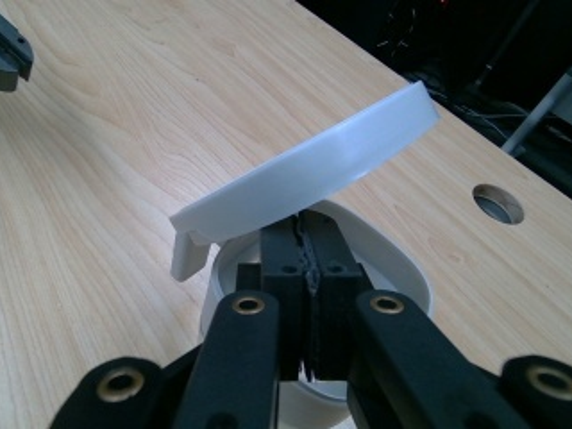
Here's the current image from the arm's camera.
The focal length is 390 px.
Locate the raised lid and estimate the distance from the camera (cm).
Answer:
(304, 168), 8.2 cm
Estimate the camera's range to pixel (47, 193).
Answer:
about 25.9 cm
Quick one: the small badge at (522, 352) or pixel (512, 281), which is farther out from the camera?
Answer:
not in view
